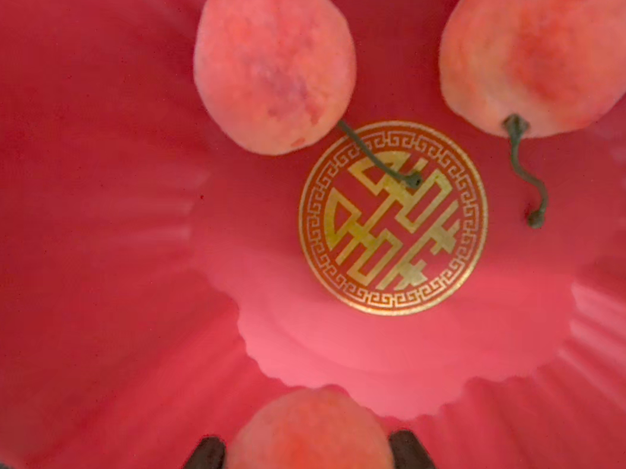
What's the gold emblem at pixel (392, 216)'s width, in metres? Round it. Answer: About 0.06 m.
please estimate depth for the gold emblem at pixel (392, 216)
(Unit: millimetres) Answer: About 129 mm.
